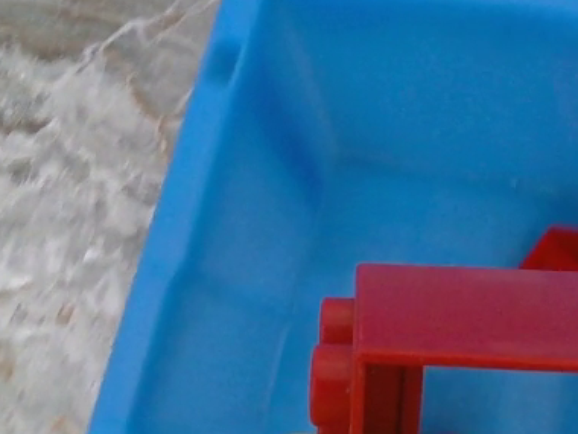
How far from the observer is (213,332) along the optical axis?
0.162m

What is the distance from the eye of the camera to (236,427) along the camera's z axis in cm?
19.6

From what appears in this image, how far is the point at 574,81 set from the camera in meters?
0.158

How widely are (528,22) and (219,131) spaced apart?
0.078 metres

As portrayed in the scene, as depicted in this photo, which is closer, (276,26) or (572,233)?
(276,26)

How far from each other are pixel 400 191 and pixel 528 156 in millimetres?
53

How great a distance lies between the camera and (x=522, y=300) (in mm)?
81

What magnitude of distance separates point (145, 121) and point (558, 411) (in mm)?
210

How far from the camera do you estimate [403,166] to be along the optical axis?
0.237 meters

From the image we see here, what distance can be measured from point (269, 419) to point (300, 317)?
4.0cm

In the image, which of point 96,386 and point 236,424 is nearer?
point 236,424

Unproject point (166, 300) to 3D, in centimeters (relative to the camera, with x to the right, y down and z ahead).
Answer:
(-2.7, 1.9, 13.3)

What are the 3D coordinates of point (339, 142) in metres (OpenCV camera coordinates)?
(0.020, -0.029, 0.236)

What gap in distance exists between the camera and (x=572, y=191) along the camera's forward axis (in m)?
0.217

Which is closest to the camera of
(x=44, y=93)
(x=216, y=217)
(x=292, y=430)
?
(x=216, y=217)

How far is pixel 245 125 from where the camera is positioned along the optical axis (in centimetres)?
15.4

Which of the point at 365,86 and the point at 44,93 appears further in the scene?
the point at 44,93

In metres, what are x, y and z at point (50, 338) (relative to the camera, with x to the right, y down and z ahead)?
(-0.101, 0.052, 0.258)

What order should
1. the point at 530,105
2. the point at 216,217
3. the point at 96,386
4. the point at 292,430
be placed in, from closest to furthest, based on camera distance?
the point at 216,217
the point at 530,105
the point at 292,430
the point at 96,386

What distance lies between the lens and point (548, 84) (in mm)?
163

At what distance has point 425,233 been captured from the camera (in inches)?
9.11

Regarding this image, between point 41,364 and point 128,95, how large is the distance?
0.410ft

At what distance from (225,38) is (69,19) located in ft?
0.606
